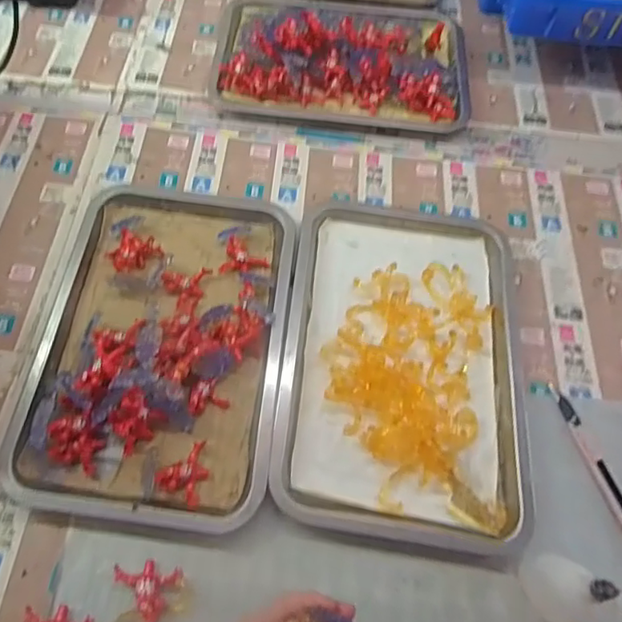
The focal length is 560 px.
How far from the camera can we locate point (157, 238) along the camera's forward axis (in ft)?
1.822

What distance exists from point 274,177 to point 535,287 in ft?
0.972

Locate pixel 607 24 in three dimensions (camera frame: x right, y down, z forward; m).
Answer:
(0.334, -0.324, 0.622)

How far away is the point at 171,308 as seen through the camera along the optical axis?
1.755 ft

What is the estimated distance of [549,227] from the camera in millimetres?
622

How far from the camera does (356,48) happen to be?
654 mm

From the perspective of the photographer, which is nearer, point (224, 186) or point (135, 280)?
point (135, 280)

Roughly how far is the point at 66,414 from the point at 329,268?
27.9cm

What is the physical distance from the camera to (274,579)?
453 mm

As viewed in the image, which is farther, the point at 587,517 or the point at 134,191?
the point at 134,191

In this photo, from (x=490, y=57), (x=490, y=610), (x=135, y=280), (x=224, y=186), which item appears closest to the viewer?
(x=490, y=610)

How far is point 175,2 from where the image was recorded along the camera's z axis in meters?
0.728

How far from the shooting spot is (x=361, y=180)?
0.628m

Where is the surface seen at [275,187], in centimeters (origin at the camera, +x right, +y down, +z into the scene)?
(-4.0, -14.0, 61.2)

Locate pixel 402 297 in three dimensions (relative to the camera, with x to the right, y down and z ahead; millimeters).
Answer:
(88, -15, 557)

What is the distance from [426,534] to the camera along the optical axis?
0.477 metres

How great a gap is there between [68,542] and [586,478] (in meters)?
0.431

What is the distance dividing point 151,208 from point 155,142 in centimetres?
10.3

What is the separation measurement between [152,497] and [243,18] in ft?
1.954

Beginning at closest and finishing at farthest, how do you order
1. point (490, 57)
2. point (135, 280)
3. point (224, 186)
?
point (135, 280)
point (224, 186)
point (490, 57)

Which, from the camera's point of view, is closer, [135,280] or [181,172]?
[135,280]

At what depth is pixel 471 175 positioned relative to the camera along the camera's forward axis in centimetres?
64.2

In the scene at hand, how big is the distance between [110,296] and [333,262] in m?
0.228
